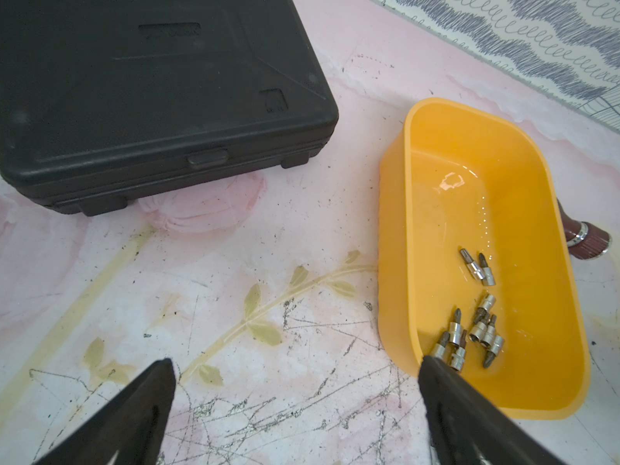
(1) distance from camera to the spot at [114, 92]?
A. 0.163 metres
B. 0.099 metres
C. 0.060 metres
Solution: A
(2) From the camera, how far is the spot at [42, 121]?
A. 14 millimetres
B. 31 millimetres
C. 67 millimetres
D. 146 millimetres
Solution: D
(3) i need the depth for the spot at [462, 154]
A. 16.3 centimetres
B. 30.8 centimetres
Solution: B
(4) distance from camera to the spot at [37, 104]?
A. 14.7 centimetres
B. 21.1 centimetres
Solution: A
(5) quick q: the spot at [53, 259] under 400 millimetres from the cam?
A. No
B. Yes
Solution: B
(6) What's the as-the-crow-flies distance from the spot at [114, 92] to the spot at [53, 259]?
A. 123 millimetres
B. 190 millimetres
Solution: A
